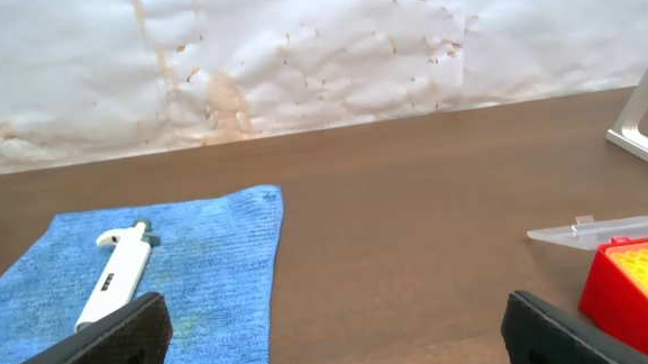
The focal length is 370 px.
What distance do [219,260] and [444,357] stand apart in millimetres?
224

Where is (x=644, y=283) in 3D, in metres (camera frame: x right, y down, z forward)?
(0.194, 0.062, 0.216)

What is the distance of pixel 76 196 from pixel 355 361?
1.524ft

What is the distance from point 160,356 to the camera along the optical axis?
0.097 meters

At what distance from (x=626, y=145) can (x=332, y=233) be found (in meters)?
0.386

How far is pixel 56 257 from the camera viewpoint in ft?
1.303

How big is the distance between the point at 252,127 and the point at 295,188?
0.191 meters

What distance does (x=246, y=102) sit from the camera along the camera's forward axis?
586 millimetres

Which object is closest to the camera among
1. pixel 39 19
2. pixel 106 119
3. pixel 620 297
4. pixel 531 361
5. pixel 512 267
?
pixel 531 361

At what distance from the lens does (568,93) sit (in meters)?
0.618

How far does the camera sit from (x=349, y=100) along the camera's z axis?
0.596 meters

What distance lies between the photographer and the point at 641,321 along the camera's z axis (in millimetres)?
213

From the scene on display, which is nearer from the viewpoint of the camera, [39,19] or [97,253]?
[97,253]

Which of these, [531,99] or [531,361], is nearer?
[531,361]

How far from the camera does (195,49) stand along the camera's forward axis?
54.3 cm

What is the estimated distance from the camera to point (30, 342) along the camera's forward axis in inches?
12.06

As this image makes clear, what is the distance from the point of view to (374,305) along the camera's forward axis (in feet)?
0.989

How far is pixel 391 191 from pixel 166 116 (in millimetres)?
384

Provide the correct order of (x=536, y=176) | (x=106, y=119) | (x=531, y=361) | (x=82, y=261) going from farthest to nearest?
1. (x=106, y=119)
2. (x=536, y=176)
3. (x=82, y=261)
4. (x=531, y=361)

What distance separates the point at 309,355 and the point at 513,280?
0.592 ft

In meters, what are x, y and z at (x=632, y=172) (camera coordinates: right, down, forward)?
(0.355, -0.011, 0.410)

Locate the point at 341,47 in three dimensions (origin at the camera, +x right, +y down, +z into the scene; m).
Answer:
(0.028, -0.206, 0.557)
